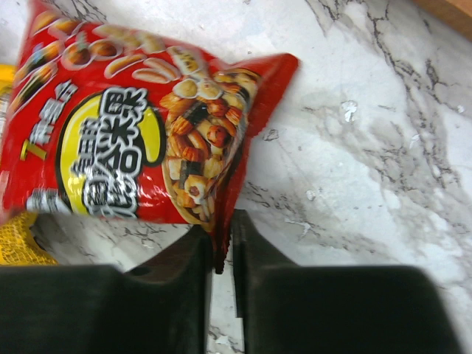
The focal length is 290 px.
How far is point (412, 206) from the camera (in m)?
0.17
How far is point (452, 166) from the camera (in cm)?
16.2
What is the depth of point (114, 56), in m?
0.12
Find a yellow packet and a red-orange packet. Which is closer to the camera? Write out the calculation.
Yellow packet: at (20, 250), depth ≈ 15.2 cm
Red-orange packet: at (130, 122), depth ≈ 11.0 cm
Depths: 11.0 < 15.2
Closer to the camera: red-orange packet
